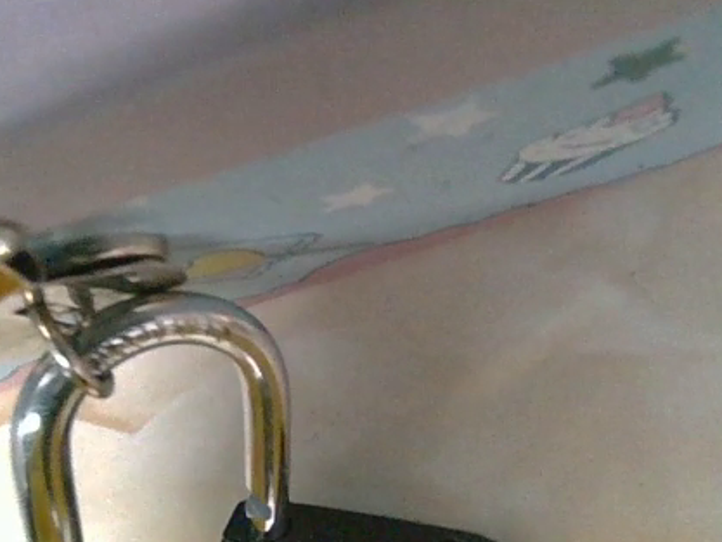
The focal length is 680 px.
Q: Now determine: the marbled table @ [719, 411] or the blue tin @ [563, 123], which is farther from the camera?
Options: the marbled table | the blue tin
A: the marbled table
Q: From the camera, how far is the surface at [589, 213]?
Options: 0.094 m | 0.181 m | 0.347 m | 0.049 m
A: 0.094 m
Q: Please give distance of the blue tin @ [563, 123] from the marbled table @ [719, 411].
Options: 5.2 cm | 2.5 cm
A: 5.2 cm
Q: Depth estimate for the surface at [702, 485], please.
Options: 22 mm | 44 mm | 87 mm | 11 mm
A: 87 mm
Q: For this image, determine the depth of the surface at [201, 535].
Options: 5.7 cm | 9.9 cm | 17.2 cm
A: 9.9 cm
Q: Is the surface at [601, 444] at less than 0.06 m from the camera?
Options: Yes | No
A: No
